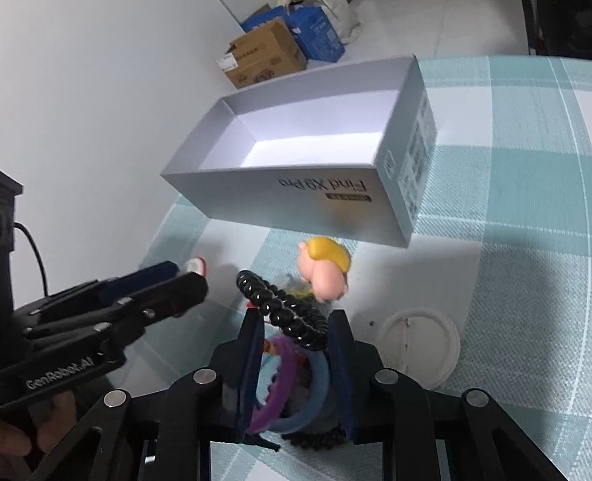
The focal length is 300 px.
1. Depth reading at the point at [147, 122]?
88.3 cm
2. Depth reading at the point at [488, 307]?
11.5 cm
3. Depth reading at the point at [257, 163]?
26.9 cm
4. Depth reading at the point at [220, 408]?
6.6 cm
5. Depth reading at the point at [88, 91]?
69.1 cm
